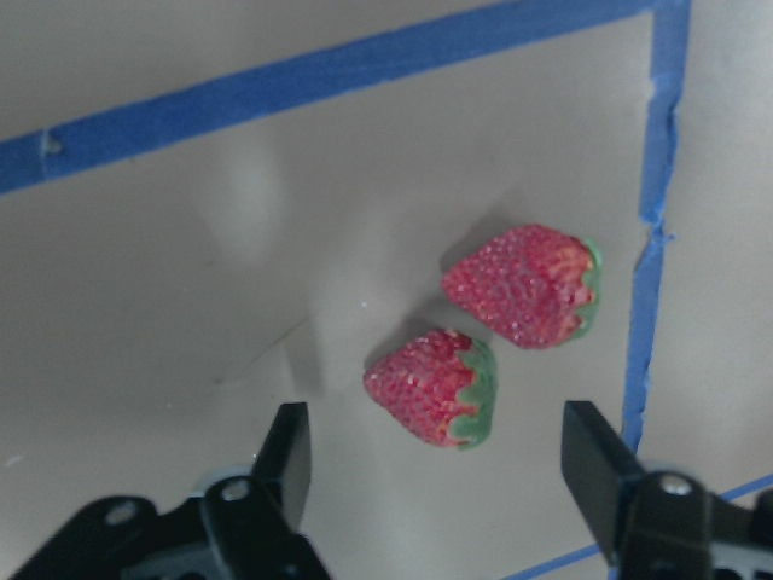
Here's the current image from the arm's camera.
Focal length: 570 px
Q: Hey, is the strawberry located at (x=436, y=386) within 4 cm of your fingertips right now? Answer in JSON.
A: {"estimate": true}
